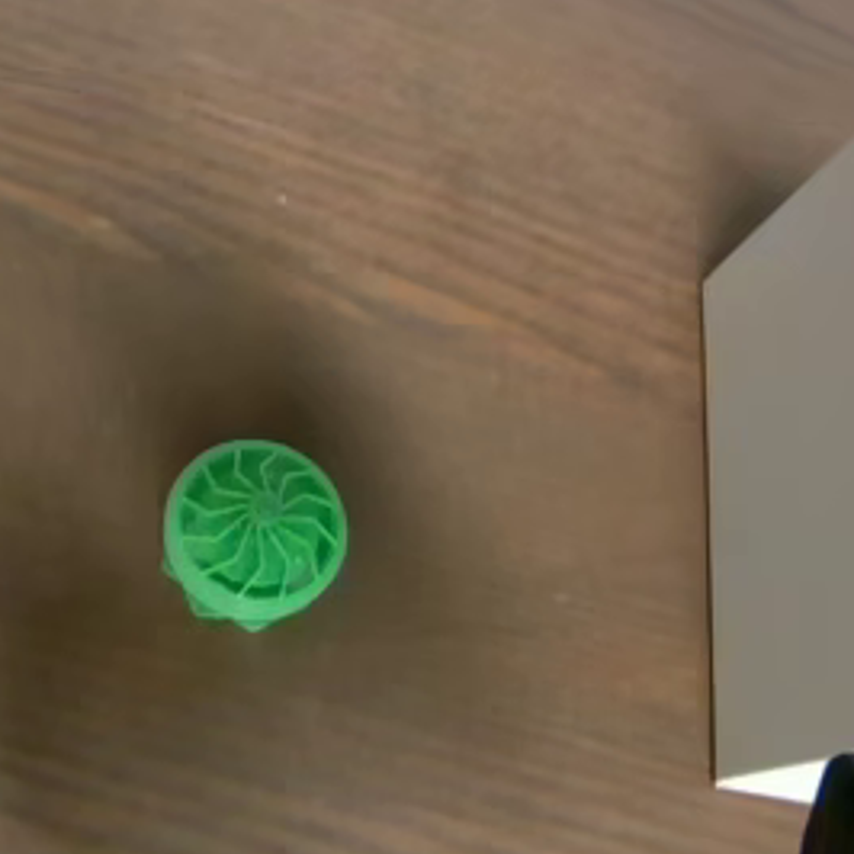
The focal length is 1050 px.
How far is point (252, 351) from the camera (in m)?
0.34
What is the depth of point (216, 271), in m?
0.35
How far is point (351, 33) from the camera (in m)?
0.41
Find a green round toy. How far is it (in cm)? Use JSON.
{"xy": [255, 508], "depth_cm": 29.0}
